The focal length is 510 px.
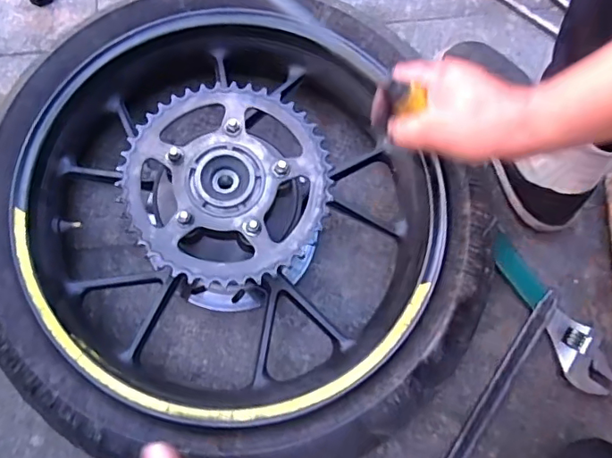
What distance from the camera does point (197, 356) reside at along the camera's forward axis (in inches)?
23.91

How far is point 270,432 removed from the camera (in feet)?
1.576

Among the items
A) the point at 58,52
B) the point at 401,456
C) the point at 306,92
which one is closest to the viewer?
the point at 58,52

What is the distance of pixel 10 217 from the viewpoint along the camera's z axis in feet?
1.646

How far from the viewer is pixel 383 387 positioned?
504 mm

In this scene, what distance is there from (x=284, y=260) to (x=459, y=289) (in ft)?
0.606

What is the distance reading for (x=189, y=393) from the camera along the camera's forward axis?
510 mm

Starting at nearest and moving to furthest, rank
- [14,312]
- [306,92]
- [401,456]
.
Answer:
[14,312] < [401,456] < [306,92]

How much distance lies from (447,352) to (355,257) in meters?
0.180

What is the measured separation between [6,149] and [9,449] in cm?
34.9

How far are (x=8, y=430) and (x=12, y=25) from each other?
1.856ft

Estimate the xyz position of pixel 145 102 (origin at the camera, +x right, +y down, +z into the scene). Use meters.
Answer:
(-0.216, -0.168, 0.658)

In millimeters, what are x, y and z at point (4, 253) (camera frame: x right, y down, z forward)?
(-310, 26, 487)

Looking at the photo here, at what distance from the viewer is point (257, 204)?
48.8cm

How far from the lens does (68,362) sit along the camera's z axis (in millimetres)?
471

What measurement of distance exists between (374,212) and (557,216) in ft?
0.714

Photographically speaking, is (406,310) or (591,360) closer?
(406,310)

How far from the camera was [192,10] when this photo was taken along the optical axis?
0.590 meters

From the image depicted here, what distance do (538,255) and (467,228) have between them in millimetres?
187

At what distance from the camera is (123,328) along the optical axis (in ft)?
1.976

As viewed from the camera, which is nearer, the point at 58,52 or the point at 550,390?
the point at 58,52

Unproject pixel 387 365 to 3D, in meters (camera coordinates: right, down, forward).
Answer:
(0.074, 0.132, 0.511)

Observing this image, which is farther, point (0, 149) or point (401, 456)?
point (401, 456)
